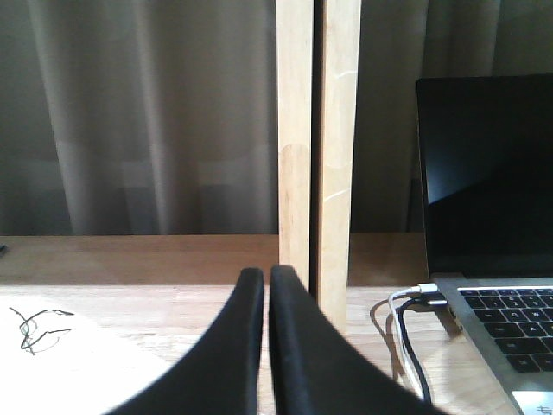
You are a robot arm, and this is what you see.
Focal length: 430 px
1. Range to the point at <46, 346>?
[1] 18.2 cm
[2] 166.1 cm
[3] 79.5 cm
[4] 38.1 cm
[4] 38.1 cm
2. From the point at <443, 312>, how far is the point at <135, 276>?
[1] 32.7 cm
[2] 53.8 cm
[1] 32.7 cm
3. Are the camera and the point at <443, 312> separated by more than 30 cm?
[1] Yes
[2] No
[1] Yes
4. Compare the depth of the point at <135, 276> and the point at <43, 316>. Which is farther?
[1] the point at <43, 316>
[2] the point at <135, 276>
[2] the point at <135, 276>
